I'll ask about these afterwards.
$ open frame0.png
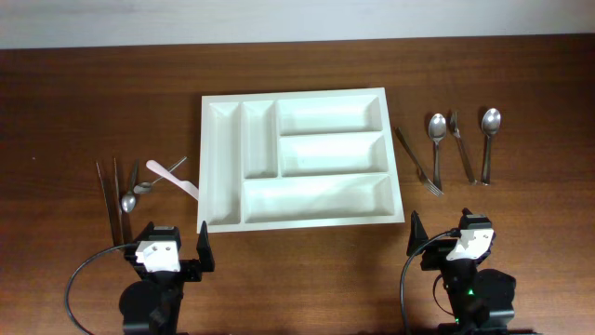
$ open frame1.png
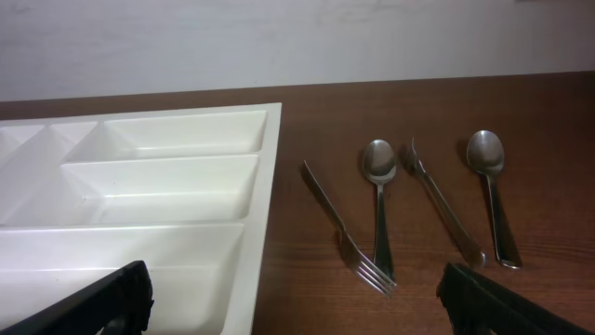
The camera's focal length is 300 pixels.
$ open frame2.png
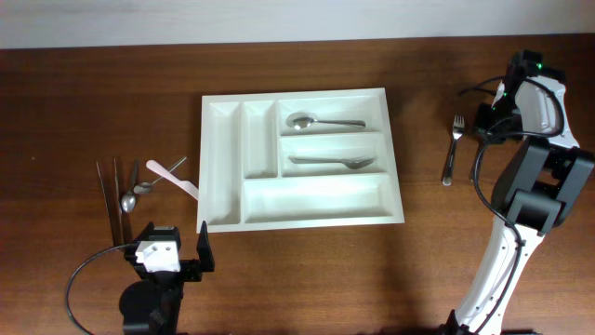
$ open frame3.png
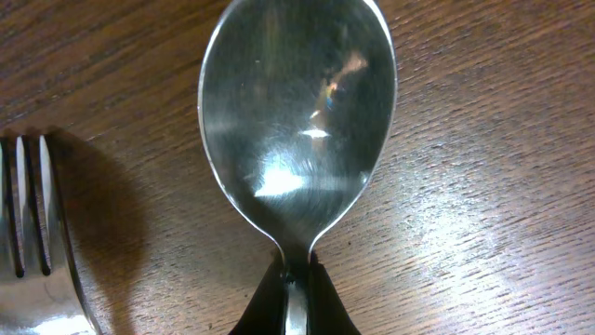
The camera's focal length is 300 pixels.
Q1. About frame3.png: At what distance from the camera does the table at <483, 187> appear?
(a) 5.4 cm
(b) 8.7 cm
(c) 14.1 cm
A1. b

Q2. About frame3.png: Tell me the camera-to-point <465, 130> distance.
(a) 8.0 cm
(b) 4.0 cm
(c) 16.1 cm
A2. a

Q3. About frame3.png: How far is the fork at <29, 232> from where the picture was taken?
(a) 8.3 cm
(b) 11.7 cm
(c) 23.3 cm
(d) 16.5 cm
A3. a

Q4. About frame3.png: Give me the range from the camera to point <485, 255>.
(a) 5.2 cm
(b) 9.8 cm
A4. b

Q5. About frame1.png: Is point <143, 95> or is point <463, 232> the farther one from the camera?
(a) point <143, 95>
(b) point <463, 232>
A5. a

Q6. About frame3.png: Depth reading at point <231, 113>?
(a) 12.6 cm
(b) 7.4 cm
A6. b

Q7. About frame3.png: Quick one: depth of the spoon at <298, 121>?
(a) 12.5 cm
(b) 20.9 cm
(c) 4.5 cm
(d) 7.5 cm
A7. d

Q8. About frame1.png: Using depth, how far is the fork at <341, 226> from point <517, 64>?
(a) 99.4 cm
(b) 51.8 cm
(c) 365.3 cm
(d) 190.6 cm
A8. b

